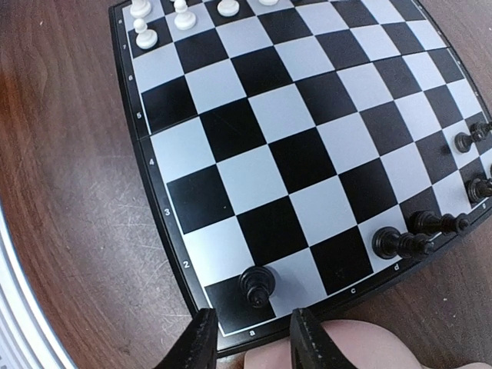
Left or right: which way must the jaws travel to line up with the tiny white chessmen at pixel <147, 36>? Left.
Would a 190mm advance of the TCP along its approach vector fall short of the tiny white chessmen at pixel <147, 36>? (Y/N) N.
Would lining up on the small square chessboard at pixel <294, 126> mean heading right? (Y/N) Y.
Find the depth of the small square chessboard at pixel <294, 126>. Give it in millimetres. 151mm.
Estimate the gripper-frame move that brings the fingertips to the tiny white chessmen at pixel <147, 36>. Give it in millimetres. Left: 74mm; up: 119mm; forward: 120mm.
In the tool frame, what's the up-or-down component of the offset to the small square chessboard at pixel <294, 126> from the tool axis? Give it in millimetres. Up: 57mm.
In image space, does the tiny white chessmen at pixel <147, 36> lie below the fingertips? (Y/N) N.
